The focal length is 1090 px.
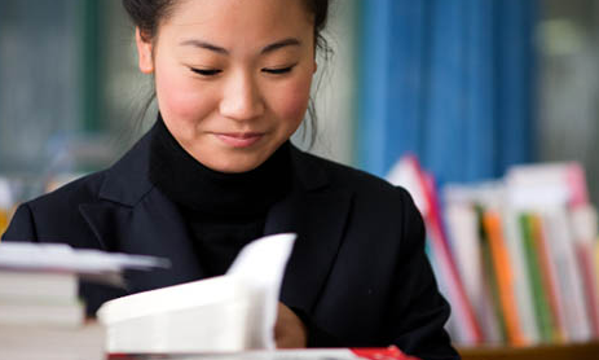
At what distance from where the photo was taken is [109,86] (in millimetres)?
5493

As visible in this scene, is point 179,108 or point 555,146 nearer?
point 179,108

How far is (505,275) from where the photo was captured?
239cm

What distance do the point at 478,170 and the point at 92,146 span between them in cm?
198

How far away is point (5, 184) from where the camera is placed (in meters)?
3.07

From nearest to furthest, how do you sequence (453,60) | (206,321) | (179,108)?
1. (206,321)
2. (179,108)
3. (453,60)

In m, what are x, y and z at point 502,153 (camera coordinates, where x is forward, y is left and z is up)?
(5.30, -0.99, 0.13)

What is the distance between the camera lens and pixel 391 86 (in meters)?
5.14

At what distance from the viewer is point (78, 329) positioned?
0.65 m

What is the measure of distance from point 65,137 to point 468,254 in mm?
3510

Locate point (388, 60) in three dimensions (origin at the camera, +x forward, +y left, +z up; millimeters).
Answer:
(5124, -421, 565)

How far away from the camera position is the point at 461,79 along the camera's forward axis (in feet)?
17.0

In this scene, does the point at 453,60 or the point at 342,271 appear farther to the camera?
the point at 453,60

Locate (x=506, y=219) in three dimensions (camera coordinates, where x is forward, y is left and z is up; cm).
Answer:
(237, -45, -9)

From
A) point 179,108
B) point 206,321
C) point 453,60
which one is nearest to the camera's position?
point 206,321

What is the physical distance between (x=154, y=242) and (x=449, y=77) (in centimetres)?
407

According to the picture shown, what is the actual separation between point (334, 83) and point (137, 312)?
4.81 metres

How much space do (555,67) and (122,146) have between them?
241cm

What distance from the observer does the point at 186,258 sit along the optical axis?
1.22m

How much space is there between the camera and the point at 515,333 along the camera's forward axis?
2.40m

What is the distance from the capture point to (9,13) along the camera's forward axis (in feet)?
18.1

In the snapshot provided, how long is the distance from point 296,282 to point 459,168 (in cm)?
402
